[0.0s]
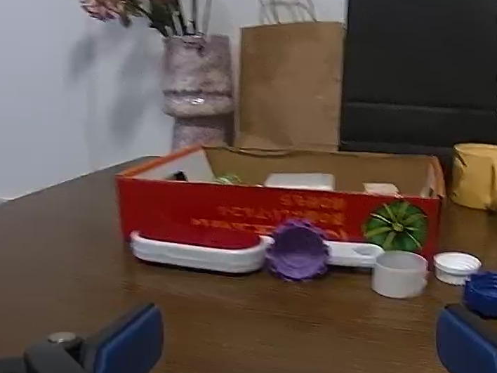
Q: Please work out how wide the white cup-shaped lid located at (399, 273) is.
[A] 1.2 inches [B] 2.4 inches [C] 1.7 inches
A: C
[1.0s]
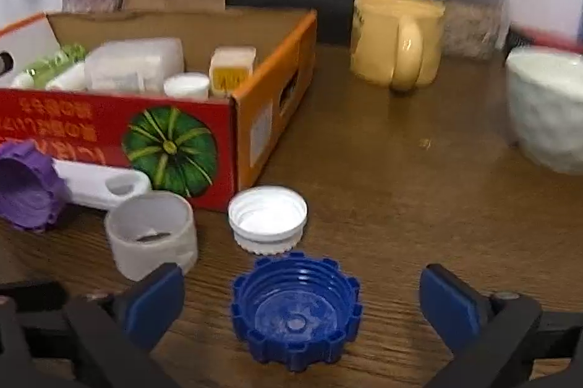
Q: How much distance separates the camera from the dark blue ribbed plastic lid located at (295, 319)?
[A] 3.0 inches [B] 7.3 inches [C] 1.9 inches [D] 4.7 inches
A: B
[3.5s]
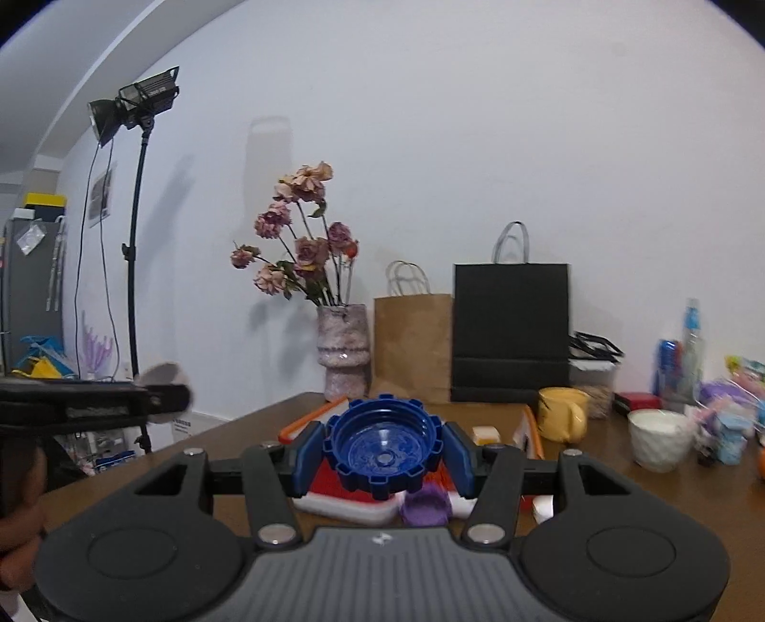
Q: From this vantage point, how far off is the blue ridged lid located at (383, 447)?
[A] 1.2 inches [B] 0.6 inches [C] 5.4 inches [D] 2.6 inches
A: C
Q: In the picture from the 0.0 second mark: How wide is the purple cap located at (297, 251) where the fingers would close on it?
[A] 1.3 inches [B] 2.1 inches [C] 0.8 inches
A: B
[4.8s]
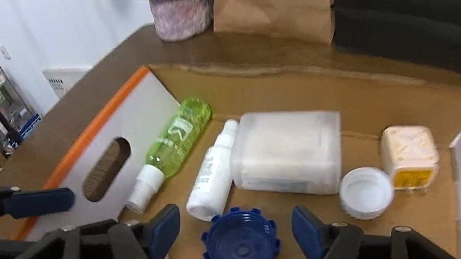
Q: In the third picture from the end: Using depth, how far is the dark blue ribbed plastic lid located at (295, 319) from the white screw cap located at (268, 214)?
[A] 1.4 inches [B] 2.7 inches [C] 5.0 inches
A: B
